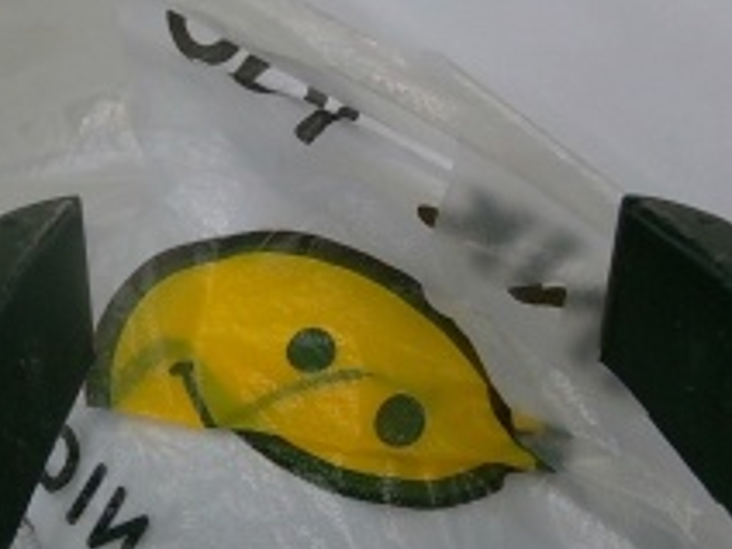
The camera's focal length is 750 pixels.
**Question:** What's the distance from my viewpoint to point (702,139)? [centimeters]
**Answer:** 20

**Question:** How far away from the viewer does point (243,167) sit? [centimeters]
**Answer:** 20

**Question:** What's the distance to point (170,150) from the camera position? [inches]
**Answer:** 8

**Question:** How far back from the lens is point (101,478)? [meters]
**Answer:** 0.18

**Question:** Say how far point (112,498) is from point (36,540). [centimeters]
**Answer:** 2

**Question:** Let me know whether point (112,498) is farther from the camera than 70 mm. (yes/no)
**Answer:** yes

